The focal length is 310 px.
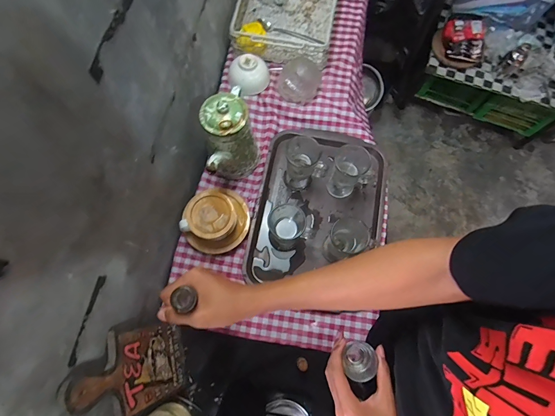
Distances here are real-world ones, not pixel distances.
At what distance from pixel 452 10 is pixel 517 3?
0.24m

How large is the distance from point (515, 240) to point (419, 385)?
191 mm

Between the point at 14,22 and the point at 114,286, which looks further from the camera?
the point at 114,286

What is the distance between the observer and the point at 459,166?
164.9 centimetres

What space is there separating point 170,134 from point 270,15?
21.36 inches

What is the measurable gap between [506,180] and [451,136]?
363 millimetres

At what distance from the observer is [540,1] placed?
122.2cm

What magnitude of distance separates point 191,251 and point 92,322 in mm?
290

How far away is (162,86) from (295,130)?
1.240 ft

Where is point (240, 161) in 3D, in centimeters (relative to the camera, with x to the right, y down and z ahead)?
(-8.6, -10.8, 72.0)

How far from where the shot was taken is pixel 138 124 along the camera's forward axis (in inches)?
19.07

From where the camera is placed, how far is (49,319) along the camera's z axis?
370 millimetres

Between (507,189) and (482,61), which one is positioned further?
(507,189)

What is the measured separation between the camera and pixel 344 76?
32.76 inches

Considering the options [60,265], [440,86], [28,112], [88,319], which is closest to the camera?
[28,112]

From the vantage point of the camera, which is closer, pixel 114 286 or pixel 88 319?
pixel 88 319

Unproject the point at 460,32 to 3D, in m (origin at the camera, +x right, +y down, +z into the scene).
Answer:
(0.752, -0.718, 1.255)

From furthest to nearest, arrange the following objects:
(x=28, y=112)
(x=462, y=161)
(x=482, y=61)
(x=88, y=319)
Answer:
(x=462, y=161) > (x=482, y=61) > (x=88, y=319) > (x=28, y=112)

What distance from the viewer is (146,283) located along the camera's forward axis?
0.64 m

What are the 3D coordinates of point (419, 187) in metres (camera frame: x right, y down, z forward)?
(0.732, -0.104, 1.573)

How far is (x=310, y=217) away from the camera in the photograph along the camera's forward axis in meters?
0.76

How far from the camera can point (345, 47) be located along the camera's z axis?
85.0cm

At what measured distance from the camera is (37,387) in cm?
36.7
